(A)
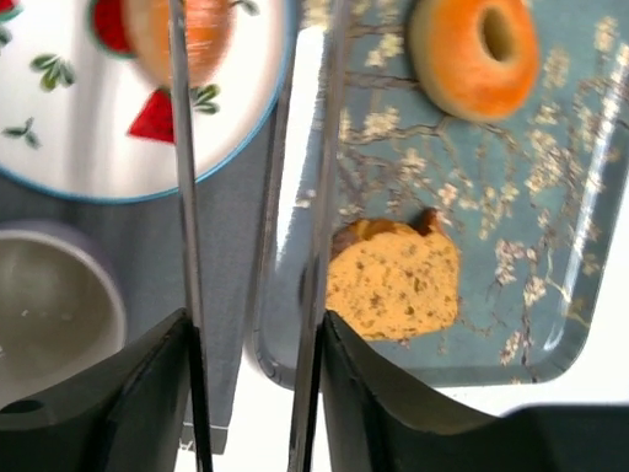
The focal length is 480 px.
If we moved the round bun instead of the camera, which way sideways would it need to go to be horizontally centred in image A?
left
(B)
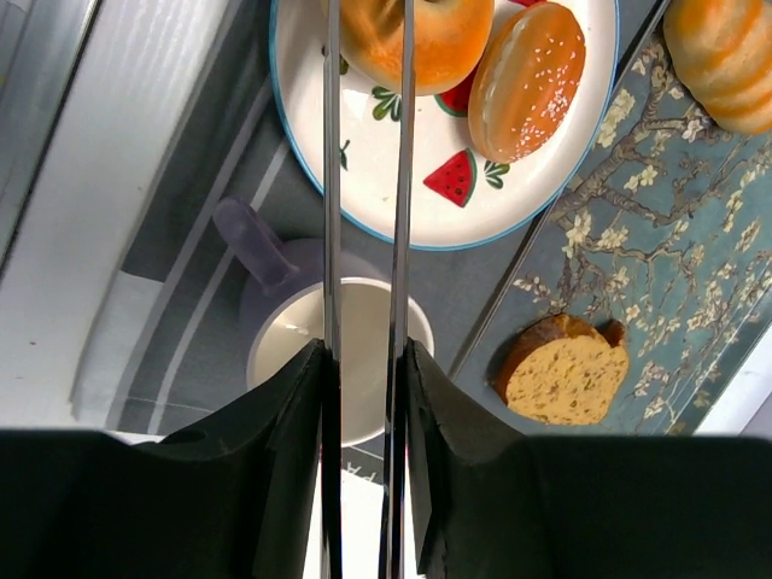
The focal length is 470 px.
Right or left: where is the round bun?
right
